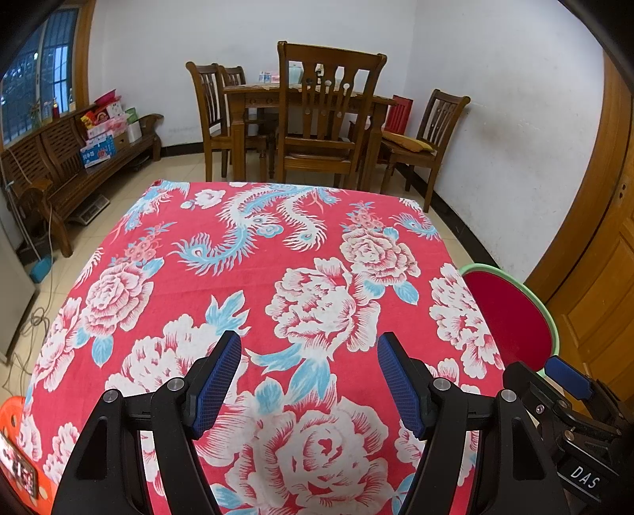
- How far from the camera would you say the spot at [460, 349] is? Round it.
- 23cm.
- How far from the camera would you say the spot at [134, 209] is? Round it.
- 37cm.
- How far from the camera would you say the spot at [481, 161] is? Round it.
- 113cm.
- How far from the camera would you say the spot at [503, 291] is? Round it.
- 39cm.
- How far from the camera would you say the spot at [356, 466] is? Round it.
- 14cm.
